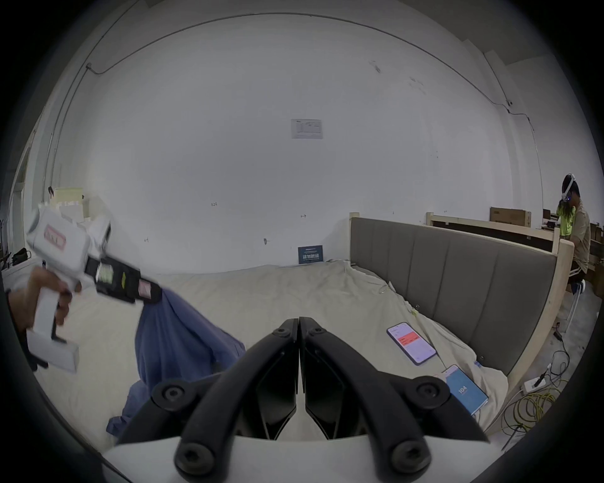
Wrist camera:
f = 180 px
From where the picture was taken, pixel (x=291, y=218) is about 1.218 m away.
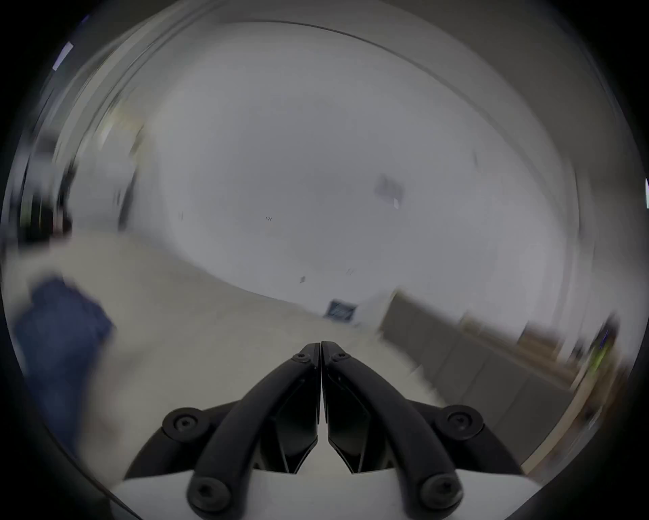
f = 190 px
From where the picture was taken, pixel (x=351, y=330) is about 0.937 m away.
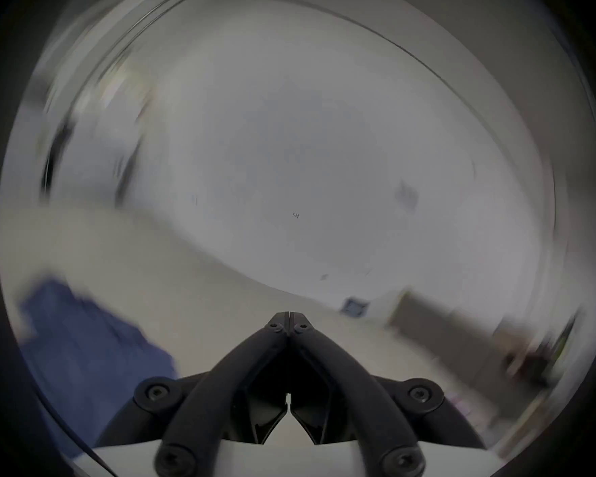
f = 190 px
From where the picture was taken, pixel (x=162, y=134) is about 1.039 m away.
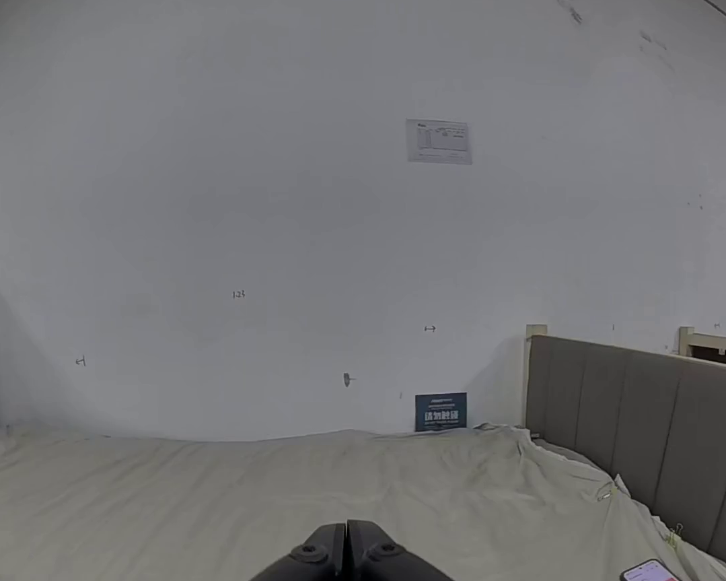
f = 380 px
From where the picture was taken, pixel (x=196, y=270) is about 1.186 m away.
